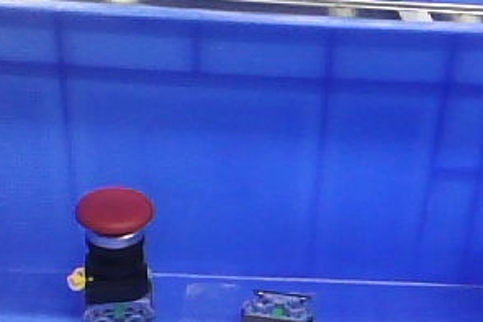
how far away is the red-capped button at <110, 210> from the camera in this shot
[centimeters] Approximately 38.8 cm.
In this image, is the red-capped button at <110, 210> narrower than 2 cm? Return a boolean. False
